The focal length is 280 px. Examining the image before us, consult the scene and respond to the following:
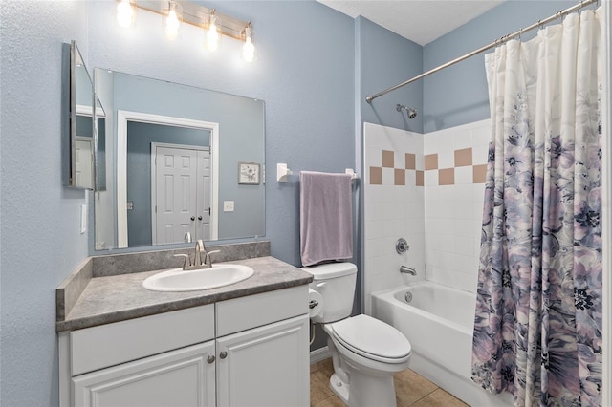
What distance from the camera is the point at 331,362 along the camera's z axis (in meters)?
2.03

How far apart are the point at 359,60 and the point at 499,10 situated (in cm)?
104

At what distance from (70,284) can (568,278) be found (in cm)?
205

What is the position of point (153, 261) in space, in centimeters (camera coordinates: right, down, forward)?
(-81, 31, 147)

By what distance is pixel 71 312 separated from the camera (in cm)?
91

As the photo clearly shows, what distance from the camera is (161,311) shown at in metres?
1.01

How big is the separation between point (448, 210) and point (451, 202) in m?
0.08

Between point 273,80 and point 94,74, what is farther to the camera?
point 273,80

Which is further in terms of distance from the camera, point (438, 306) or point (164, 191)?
point (438, 306)

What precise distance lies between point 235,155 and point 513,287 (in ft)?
5.67

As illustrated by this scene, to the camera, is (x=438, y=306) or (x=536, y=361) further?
(x=438, y=306)

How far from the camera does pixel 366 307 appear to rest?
2.17 meters

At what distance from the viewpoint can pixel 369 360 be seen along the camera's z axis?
140 centimetres

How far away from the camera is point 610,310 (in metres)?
0.54

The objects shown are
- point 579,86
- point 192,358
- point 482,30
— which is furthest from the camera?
point 482,30

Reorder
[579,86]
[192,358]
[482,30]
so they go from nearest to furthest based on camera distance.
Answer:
[192,358] → [579,86] → [482,30]

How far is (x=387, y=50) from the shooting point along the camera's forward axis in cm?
235

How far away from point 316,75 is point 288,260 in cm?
134

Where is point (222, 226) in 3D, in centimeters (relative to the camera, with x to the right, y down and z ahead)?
(-51, 14, 168)

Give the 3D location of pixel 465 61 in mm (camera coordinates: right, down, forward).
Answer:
(1278, -1140, 2232)

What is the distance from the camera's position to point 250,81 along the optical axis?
5.81 feet

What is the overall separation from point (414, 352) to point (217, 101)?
2070 millimetres

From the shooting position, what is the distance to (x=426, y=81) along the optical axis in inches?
99.7
